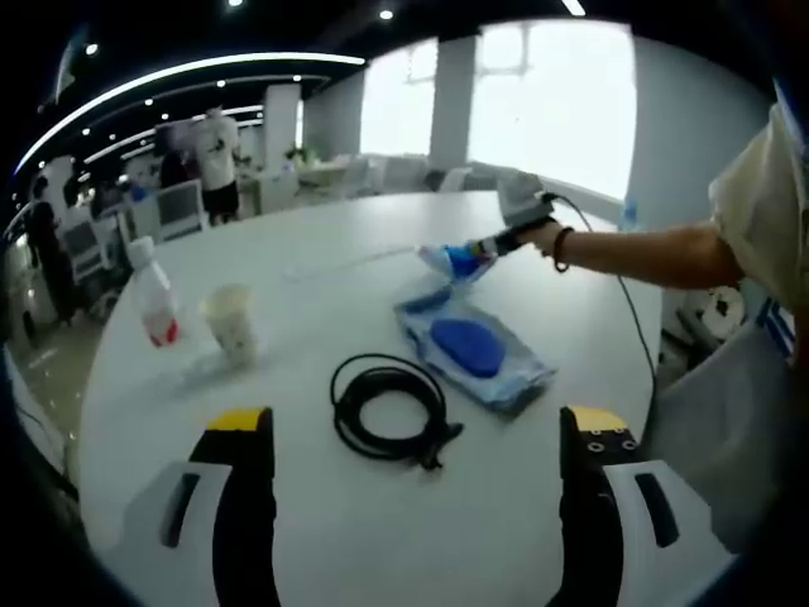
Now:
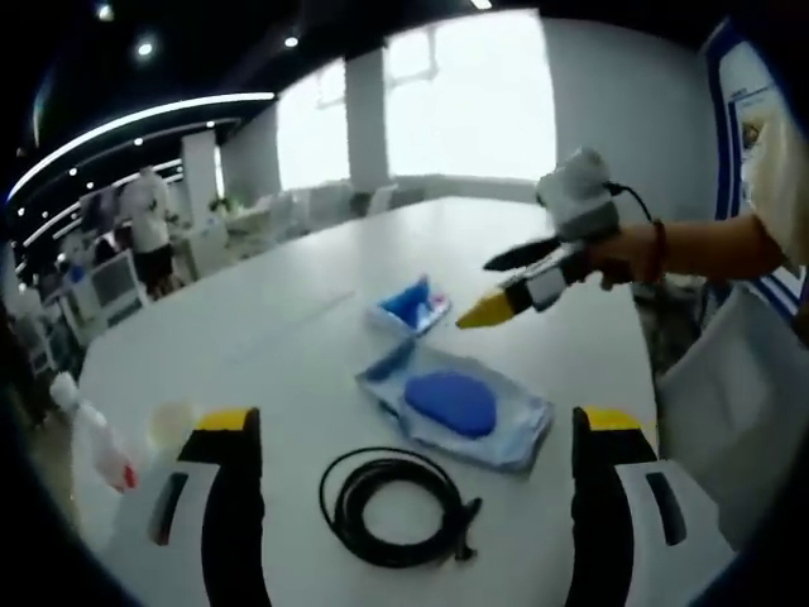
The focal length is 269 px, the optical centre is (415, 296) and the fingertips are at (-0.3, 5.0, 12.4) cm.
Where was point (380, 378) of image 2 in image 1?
[413, 311]
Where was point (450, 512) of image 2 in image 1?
[432, 423]
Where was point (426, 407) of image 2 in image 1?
[444, 343]
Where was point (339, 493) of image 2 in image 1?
[348, 385]
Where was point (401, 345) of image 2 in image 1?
[438, 293]
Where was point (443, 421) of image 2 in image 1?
[454, 357]
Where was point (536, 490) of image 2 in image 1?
[515, 435]
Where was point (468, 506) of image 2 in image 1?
[450, 426]
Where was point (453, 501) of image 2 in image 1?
[438, 415]
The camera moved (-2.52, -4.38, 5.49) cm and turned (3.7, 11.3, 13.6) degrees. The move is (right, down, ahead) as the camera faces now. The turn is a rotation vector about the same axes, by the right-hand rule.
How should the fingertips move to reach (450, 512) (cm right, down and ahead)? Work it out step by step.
Same point in image 1: (432, 423)
Lens distortion: too large to triangulate
Estimated depth ≈ 15.6 cm
Right of the camera ≈ 2.7 cm
Down from the camera ≈ 16.6 cm
From the fingertips = (right, down, depth) − fingertips = (2.7, 16.6, 15.6) − (-0.3, 5.0, 12.4) = (3.0, 11.6, 3.2) cm
Is that point where the fingertips would close? no
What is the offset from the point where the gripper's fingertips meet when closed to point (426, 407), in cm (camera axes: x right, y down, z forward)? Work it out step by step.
Same point in image 1: (444, 343)
Lens distortion: too large to triangulate
Estimated depth ≈ 26.8 cm
Right of the camera ≈ 1.2 cm
Down from the camera ≈ 11.8 cm
From the fingertips = (right, down, depth) − fingertips = (1.2, 11.8, 26.8) − (-0.3, 5.0, 12.4) = (1.5, 6.8, 14.4) cm
Is that point where the fingertips would close? no
